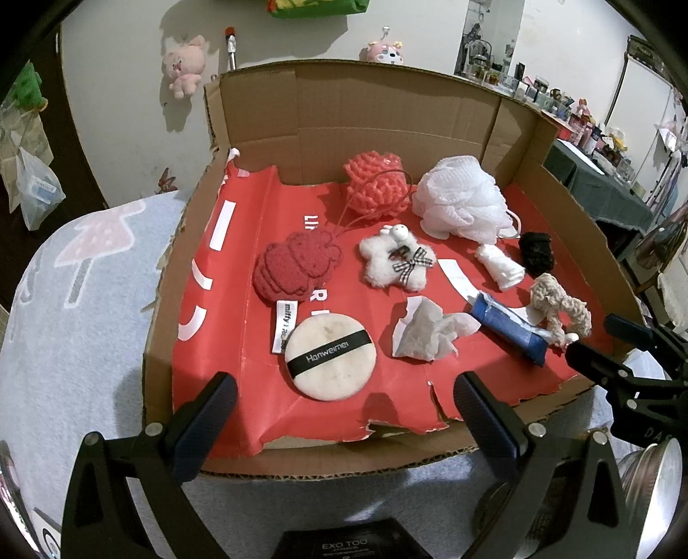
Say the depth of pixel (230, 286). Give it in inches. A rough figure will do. ~7 inches
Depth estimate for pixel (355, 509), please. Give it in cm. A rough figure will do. ~12 centimeters
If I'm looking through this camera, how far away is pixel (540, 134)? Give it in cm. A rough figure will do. ~21 centimeters
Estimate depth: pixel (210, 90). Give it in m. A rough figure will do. ~0.14 meters
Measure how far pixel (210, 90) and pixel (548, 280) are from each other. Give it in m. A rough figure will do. ~0.33 meters
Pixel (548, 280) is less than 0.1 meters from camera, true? No
